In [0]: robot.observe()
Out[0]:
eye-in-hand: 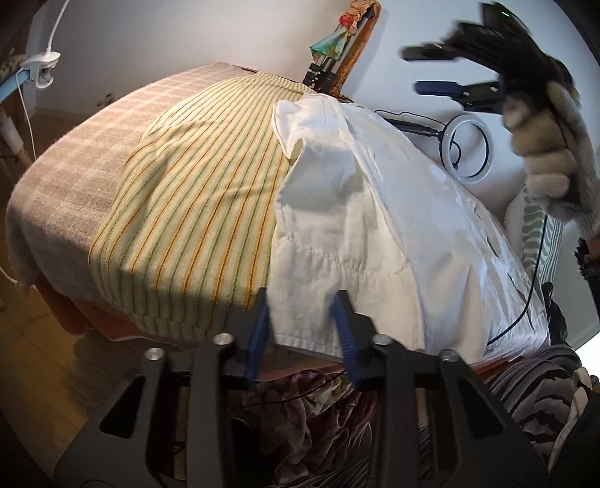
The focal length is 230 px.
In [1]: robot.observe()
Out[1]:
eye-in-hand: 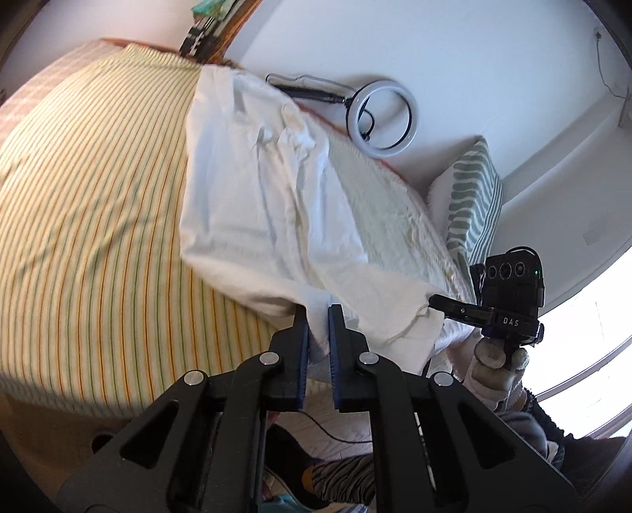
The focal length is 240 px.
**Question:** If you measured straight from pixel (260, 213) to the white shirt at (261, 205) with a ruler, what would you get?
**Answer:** 1.0 cm

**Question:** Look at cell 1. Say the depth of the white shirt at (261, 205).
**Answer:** 24.9 cm

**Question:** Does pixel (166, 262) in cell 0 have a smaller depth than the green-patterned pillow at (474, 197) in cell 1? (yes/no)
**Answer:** Yes

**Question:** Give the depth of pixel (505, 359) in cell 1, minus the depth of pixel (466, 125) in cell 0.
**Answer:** -37.2 cm

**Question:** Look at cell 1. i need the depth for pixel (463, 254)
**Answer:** 78.6 cm

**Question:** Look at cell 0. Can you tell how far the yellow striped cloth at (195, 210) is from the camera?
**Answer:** 13.9 cm

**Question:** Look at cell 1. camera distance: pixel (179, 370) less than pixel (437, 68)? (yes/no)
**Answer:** Yes

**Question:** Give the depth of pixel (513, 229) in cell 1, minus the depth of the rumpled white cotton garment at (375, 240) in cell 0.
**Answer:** 97.3 cm

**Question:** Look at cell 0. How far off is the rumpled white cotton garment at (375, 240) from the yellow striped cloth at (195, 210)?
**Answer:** 12.4 cm

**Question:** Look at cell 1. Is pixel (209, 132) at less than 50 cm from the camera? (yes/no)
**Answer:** Yes

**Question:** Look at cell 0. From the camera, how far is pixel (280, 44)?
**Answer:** 46.6 cm

